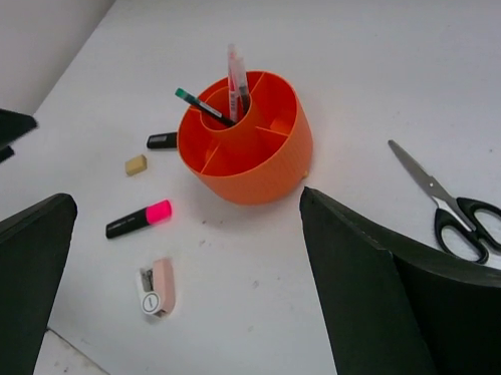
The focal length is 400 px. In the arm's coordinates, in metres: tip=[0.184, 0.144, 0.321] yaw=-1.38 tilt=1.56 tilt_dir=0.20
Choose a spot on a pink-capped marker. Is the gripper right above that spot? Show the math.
Pink-capped marker: pixel (157, 213)
Spot straight below the gripper: (347, 356)
Error right in the picture ≈ -0.203 m
Error up in the picture ≈ 0.192 m
Picture right, in the arm's axes = (cos(yaw), sin(yaw)) = (cos(-1.38), sin(-1.38)) = (0.190, -0.982)
Picture up, in the arm's axes = (-sin(yaw), cos(yaw)) = (0.982, 0.190)
Move = error right × picture right + error up × picture up = -0.203 × (0.190, -0.982) + 0.192 × (0.982, 0.190) = (0.150, 0.236) m
Goal = tip + move = (0.184, 0.144) + (0.150, 0.236) = (0.334, 0.380) m
Length of the move = √(0.150² + 0.236²) = 0.280 m
Lined up (within 0.02 m)? 0.280 ≥ 0.02, so no
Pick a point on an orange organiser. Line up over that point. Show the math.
Orange organiser: pixel (246, 172)
Spot straight below the gripper: (347, 356)
Error right in the picture ≈ -0.046 m
Error up in the picture ≈ 0.158 m
Picture right, in the arm's axes = (cos(yaw), sin(yaw)) = (cos(-1.38), sin(-1.38)) = (0.190, -0.982)
Picture up, in the arm's axes = (-sin(yaw), cos(yaw)) = (0.982, 0.190)
Move = error right × picture right + error up × picture up = -0.046 × (0.190, -0.982) + 0.158 × (0.982, 0.190) = (0.146, 0.075) m
Goal = tip + move = (0.184, 0.144) + (0.146, 0.075) = (0.330, 0.219) m
Length of the move = √(0.146² + 0.075²) = 0.164 m
Already lined up (within 0.02 m)? 0.164 ≥ 0.02, so no
